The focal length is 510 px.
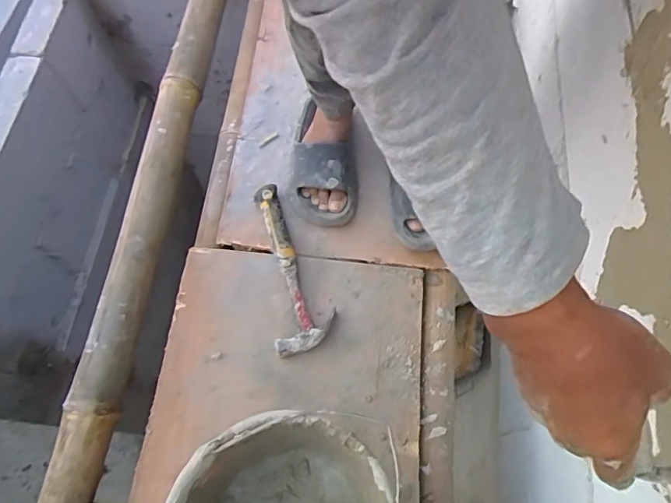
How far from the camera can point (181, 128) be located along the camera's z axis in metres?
0.950

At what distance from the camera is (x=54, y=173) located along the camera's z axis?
1.216m

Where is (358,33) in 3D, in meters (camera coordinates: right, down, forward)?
(0.009, -0.088, 0.206)

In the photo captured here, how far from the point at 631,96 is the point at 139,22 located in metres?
1.190

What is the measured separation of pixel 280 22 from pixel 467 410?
898 mm

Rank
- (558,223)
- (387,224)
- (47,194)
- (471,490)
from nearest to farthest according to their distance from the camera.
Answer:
1. (558,223)
2. (387,224)
3. (471,490)
4. (47,194)

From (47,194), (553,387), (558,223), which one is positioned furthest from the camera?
(47,194)

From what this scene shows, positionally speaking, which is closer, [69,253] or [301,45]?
[301,45]

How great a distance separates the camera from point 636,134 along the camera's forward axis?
0.542 meters

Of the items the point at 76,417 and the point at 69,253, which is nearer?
the point at 76,417

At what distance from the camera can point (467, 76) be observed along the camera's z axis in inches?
8.77

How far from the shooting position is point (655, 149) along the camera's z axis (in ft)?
1.650

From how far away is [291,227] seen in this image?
849 millimetres

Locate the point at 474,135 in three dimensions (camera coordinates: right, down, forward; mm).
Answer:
(63, -52, 230)

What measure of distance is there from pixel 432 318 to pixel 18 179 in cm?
92.0

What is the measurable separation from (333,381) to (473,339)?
18.99 inches

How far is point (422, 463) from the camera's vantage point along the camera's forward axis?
713 millimetres

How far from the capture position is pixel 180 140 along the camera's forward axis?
94.3cm

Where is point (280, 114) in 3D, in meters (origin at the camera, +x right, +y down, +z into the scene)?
(-0.101, -0.249, 0.927)

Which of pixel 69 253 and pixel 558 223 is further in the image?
pixel 69 253

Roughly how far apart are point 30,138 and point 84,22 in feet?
1.168

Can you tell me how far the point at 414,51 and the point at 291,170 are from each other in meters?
0.704

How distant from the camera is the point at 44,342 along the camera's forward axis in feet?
4.011
